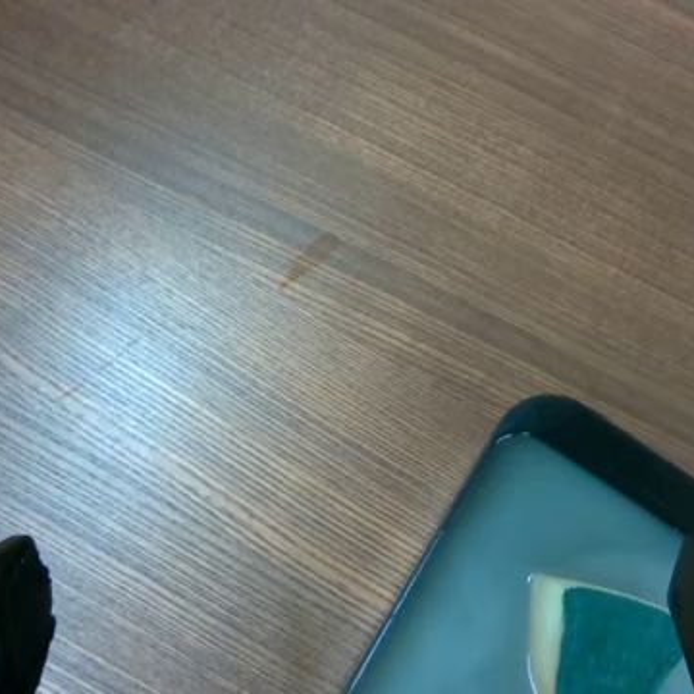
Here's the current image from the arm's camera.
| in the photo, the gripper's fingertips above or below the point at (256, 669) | above |
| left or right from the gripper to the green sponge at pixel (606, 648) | right |
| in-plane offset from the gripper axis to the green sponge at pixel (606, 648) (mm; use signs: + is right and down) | [89, 125] |
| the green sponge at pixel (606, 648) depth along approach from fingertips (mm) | 84 |
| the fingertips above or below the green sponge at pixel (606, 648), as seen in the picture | above |
